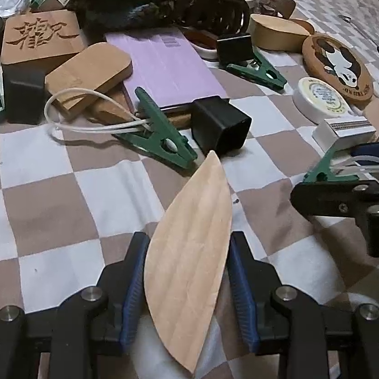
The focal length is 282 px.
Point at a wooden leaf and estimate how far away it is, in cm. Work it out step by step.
Location: (189, 258)
Endpoints: (148, 249), (225, 267)
Size in the image = sqrt((225 - 148)^2 + (267 - 249)^2) = 79 px
Physical size ≈ 3.0 cm
Depth = focal length * physical size / size in the image = 282 * 3.0 / 79 = 10.7 cm
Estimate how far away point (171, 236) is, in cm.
10.7
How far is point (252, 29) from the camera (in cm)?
23.8
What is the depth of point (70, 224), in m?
0.116
